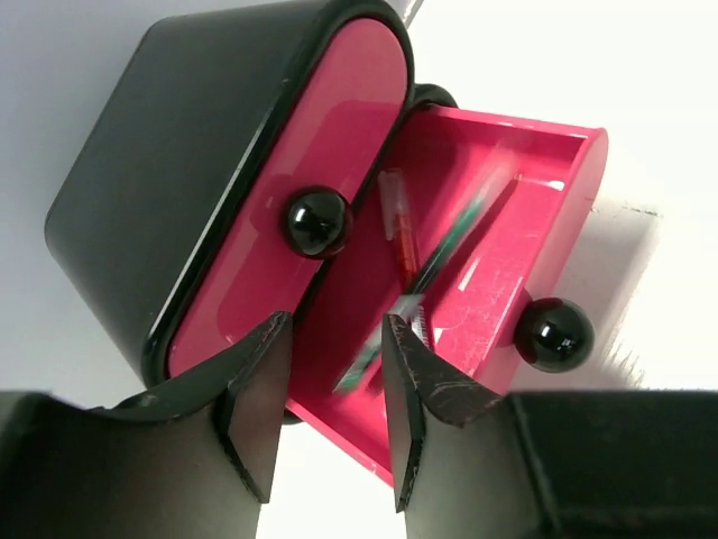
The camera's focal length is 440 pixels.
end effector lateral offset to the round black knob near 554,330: Right: 3 in
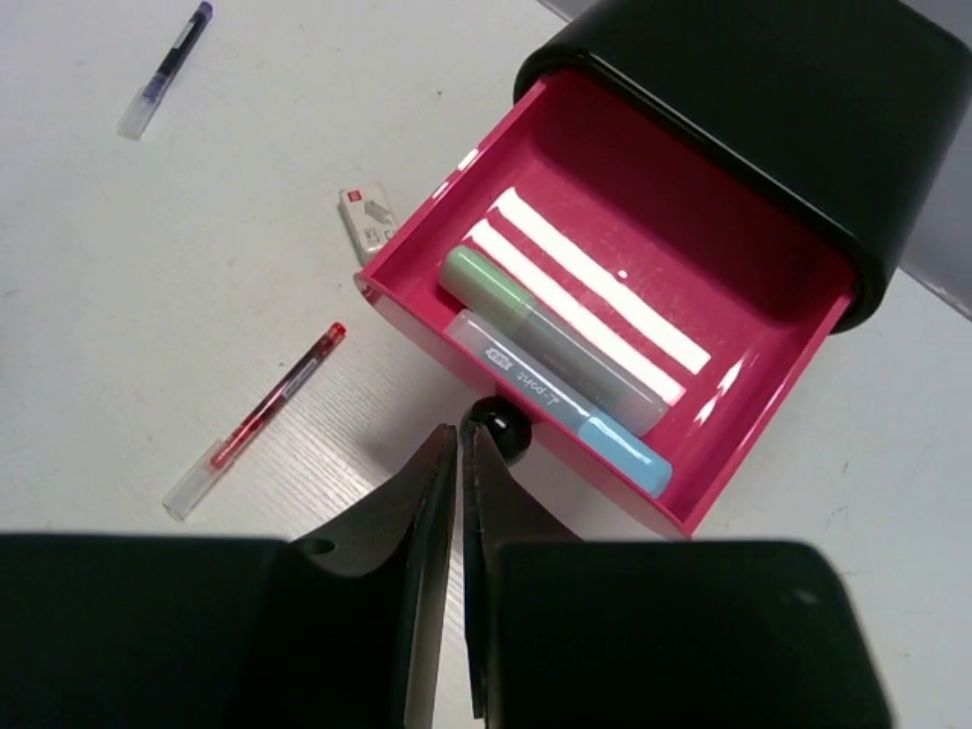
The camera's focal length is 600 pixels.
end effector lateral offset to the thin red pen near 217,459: Left: 6 in
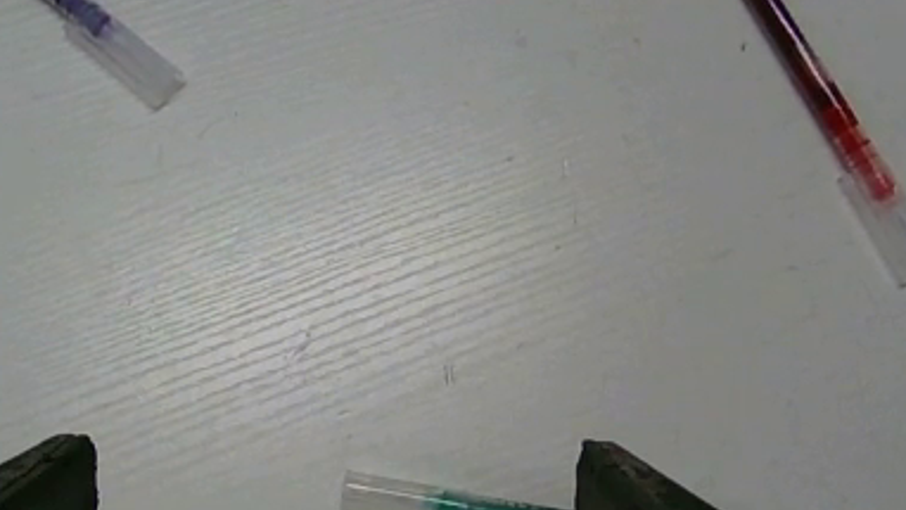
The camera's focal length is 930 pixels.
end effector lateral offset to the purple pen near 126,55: Left: 3 in
